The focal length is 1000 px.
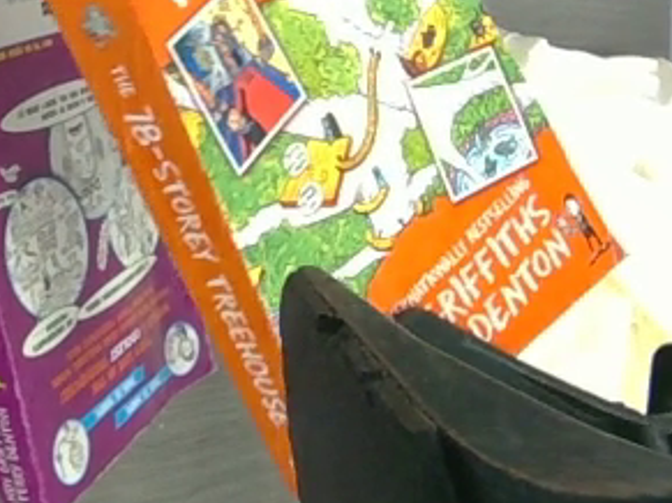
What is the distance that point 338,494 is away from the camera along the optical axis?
11.3cm

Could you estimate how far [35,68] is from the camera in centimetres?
34.5

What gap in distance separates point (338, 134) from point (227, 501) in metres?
0.29

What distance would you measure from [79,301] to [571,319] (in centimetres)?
36.7

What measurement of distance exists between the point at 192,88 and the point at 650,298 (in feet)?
1.65

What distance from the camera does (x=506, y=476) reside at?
7.0 centimetres

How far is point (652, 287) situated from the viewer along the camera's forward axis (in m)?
0.68

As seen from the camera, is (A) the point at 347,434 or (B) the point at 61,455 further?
(B) the point at 61,455

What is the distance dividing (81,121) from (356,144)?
0.448 ft

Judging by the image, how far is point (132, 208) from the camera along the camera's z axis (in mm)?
406

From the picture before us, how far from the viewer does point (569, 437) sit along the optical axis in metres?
0.09

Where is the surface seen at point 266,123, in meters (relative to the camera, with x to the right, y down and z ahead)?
(-0.018, -0.033, 0.257)

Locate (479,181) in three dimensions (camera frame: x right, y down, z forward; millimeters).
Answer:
(41, -22, 316)

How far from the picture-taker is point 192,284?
0.847ft

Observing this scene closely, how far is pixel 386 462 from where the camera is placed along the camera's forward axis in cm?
9.4

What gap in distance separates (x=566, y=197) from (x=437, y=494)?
26.5cm

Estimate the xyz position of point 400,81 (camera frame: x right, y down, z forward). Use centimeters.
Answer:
(1.8, -5.0, 29.9)

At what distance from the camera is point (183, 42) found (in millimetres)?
232

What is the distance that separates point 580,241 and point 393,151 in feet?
0.25
